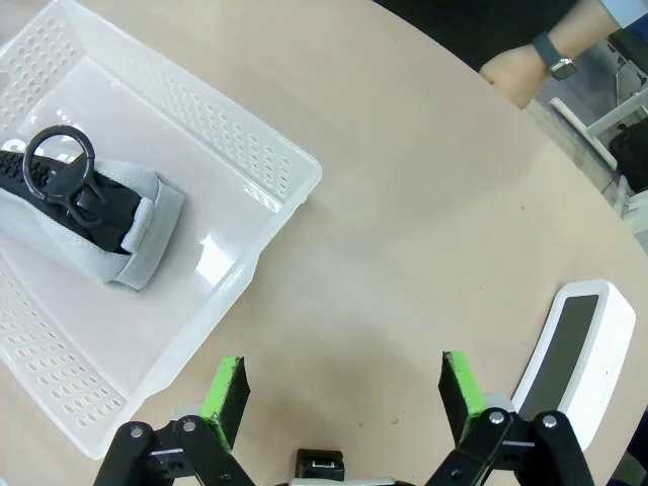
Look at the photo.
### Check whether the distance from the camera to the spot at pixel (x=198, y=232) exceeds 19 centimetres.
Yes

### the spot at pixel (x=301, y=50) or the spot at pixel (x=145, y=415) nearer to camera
The spot at pixel (x=145, y=415)

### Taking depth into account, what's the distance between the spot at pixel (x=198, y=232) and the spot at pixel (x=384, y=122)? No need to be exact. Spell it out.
Sixteen centimetres

